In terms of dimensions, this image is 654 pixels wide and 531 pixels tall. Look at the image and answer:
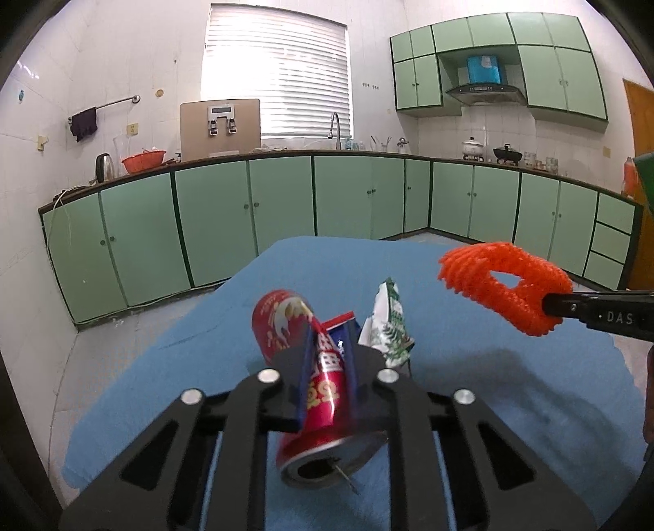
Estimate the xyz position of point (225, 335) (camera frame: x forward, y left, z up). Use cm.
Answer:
(25.8, 11.7, -7.4)

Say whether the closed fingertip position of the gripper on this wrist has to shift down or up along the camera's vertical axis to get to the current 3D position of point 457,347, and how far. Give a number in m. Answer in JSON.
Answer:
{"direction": "down", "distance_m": 0.044}

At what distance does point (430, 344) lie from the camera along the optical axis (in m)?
0.232

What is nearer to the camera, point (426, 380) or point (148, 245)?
point (426, 380)

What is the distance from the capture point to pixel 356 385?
80 millimetres

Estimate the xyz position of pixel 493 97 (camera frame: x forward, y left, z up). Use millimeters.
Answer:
(1622, -1612, 1684)

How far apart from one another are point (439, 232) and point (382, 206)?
820 mm

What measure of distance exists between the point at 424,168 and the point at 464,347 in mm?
2393

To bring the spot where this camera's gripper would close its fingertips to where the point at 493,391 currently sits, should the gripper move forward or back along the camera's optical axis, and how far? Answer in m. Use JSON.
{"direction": "forward", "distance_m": 0.031}

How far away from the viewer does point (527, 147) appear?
170.9 cm

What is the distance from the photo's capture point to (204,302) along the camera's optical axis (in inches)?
12.74

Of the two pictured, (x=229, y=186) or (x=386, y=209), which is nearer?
(x=229, y=186)

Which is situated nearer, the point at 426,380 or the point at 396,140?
the point at 426,380

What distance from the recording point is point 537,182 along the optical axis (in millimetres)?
1407

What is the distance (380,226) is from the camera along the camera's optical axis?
207.5cm

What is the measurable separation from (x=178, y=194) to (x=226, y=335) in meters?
1.221

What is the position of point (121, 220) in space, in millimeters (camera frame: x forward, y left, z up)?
(974, 1106, 257)

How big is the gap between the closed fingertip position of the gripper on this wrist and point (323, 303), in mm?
186

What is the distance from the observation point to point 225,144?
1.376 metres

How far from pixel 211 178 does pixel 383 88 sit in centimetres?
224.7

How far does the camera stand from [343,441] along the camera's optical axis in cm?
7.4

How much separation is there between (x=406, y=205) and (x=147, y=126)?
2.276 meters

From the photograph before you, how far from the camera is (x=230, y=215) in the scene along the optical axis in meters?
1.357

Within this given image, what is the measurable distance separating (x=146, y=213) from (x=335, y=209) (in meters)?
1.243

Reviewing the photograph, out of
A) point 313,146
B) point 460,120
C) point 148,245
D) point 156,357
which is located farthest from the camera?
point 460,120

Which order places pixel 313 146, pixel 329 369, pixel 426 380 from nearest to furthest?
pixel 329 369, pixel 426 380, pixel 313 146

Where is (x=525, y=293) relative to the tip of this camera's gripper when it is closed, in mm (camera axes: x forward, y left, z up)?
(2, -134, 18)
